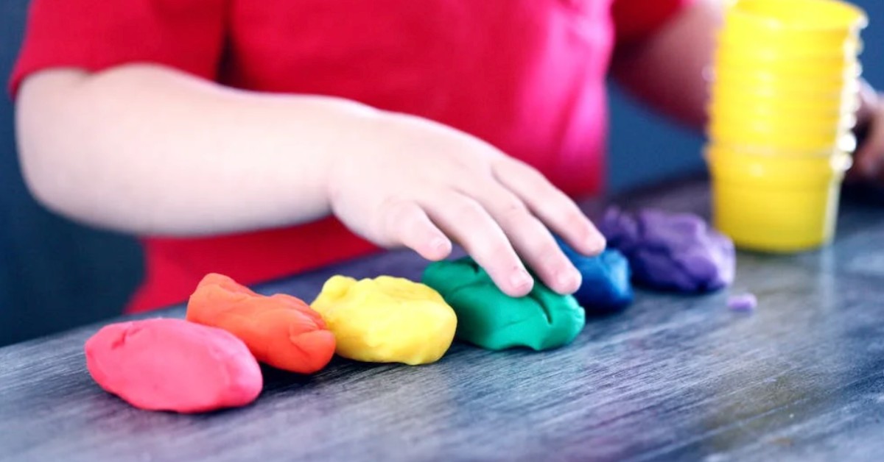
How long is the play dough located at (172, 365) physically? [metres] 0.065 m.
Kindly provide the distance between the yellow plastic cup located at (782, 102) and the yellow play dough located at (387, 320). [metres] 0.275 m.
What's the biggest dimension of the orange play dough located at (264, 324)? [metres] 0.058 m.
Could you tell me how long the yellow play dough located at (387, 320) is in the real world? [metres] 0.057 m.
nearer the camera? the play dough located at (172, 365) or the yellow plastic cup located at (782, 102) The play dough.
Depth estimate for the purple play dough located at (670, 250), please. [metres] 0.797 m.
Distance between the play dough located at (172, 365) and the orange play dough located at (264, 324) please
[metres] 0.045 m.
